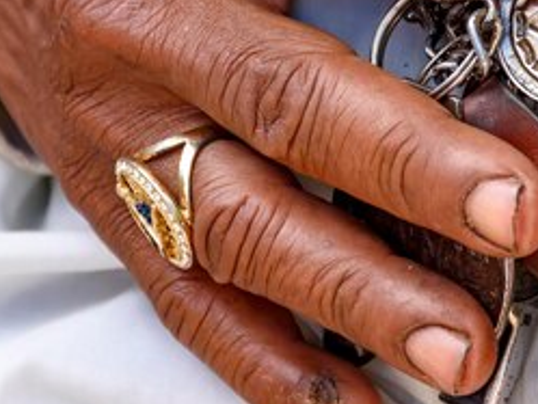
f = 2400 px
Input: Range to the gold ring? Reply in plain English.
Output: About 0.440 m from the camera.
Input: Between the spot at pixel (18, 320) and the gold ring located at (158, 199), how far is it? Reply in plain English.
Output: About 0.055 m.
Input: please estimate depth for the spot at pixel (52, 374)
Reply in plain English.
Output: Roughly 0.461 m.
